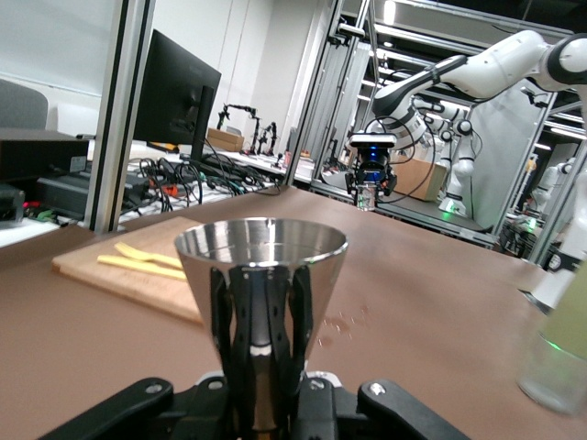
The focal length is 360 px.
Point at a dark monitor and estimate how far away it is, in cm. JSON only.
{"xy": [180, 84], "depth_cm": 119.0}
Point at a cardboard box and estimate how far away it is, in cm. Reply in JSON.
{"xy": [229, 144], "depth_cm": 297.4}
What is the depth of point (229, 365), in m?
0.092
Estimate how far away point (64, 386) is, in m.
0.299
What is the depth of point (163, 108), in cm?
115.0
